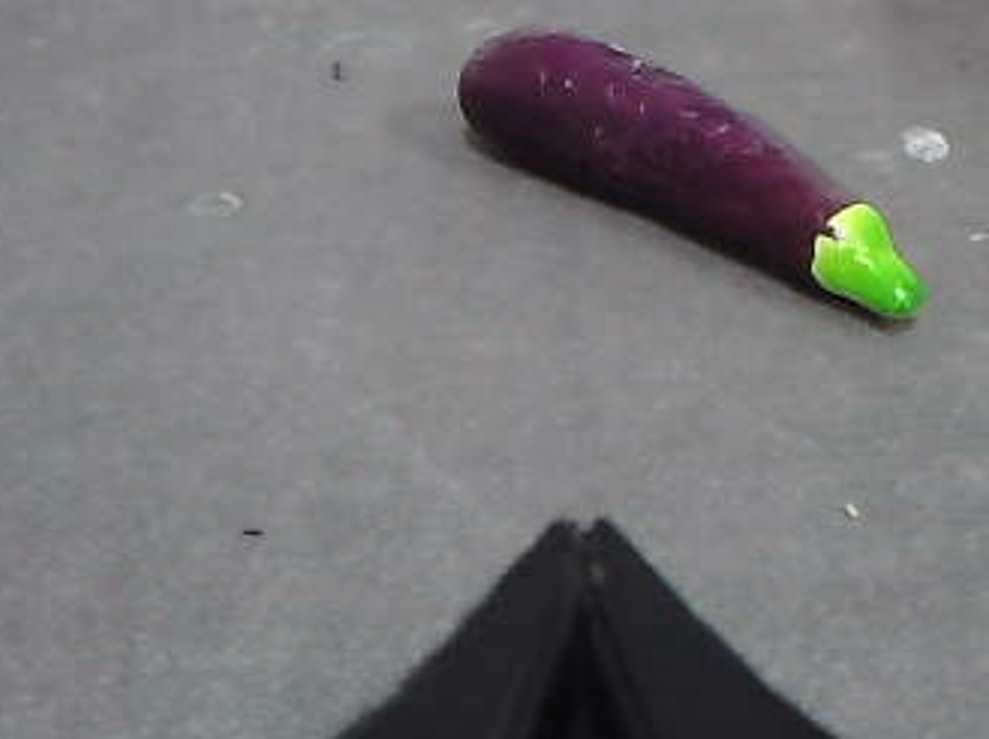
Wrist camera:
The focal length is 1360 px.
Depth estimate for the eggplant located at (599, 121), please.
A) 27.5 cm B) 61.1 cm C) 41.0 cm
C
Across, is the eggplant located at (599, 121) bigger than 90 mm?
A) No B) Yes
A
